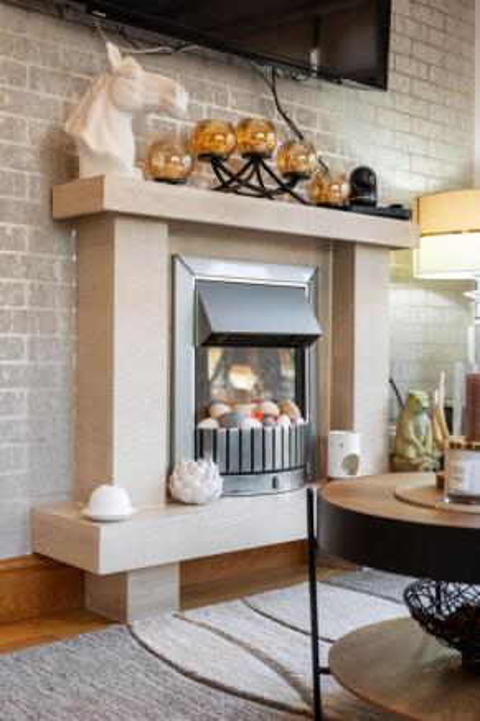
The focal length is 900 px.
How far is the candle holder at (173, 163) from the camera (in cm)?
224.4
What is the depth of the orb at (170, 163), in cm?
224.4
